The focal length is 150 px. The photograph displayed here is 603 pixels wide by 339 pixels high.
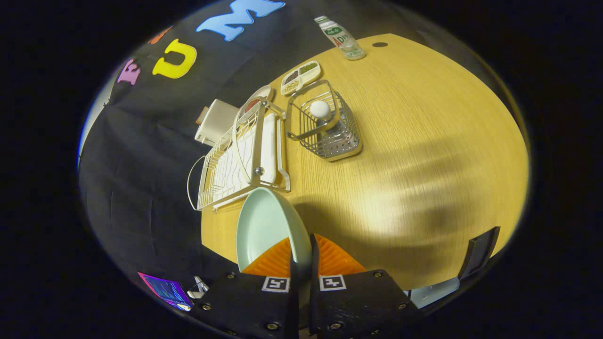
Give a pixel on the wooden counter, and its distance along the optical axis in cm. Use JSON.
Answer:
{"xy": [423, 141], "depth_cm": 16.2}

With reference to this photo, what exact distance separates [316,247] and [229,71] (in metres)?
0.864

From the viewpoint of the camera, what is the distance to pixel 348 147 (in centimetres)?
20.9

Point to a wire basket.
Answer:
(324, 127)

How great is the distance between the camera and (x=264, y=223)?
0.709 ft

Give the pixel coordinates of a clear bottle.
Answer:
(341, 39)

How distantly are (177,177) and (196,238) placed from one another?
51.6 centimetres

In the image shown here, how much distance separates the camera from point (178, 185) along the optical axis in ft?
2.555

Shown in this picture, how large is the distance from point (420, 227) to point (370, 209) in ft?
0.245

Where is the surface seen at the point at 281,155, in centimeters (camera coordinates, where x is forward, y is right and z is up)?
(31.7, -5.1, 4.9)

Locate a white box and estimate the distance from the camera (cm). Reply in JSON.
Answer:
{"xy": [214, 121], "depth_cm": 50.4}

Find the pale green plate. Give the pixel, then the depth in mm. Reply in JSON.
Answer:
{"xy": [263, 226], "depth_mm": 217}

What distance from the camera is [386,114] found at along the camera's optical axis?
21.3cm

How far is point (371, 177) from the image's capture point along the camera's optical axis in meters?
0.202

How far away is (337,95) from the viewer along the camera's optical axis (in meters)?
0.198

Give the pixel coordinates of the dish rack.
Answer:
[240,159]

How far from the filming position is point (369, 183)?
0.201 metres

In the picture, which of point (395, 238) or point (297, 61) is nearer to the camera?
point (395, 238)

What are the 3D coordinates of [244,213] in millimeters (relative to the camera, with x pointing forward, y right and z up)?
(233, -100, -72)

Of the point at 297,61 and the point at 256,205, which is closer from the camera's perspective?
the point at 256,205

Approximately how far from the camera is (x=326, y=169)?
25.9 centimetres

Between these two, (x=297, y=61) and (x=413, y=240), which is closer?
(x=413, y=240)

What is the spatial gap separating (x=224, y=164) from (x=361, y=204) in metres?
0.528
